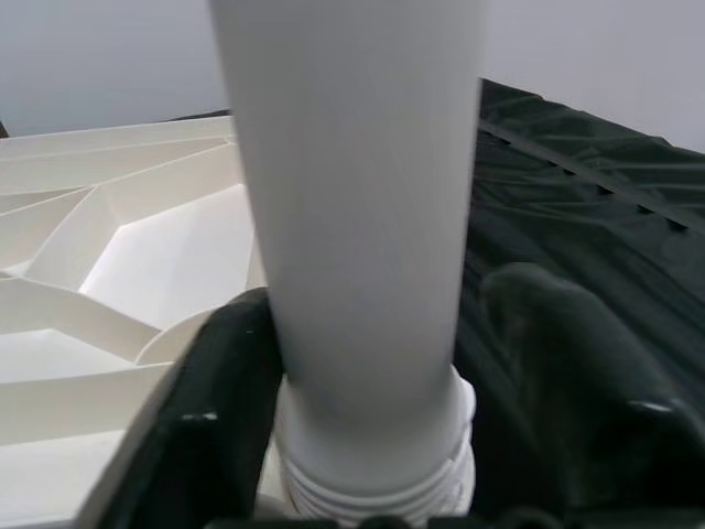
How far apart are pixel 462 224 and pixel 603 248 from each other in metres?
0.263

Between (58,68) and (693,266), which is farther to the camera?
(58,68)

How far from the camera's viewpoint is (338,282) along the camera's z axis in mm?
68

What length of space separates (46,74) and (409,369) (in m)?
0.499

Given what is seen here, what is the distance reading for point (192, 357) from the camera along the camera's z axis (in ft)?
0.221

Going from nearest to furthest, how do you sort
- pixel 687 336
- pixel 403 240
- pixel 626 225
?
pixel 403 240 → pixel 687 336 → pixel 626 225

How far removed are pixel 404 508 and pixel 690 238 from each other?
31.1cm

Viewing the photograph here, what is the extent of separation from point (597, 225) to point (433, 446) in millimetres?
289

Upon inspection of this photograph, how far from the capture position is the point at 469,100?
0.198 feet

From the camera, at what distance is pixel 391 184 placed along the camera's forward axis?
0.197 ft

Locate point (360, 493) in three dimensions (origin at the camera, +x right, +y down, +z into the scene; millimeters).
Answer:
(1, 45, 84)

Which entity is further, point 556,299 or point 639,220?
point 639,220

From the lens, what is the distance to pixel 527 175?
404 millimetres

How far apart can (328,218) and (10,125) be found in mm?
502

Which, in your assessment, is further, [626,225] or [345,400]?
[626,225]

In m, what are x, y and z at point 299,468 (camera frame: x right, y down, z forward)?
(-0.011, 0.043, 0.091)

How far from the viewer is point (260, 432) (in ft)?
0.234

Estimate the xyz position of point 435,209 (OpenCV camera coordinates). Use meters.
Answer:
(0.012, -0.007, 0.063)

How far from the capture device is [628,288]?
24.6 cm

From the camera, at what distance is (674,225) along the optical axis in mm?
313

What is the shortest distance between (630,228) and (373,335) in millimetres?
311

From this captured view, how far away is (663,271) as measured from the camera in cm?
26.0

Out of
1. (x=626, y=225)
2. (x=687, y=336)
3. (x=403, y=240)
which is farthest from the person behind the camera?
(x=626, y=225)
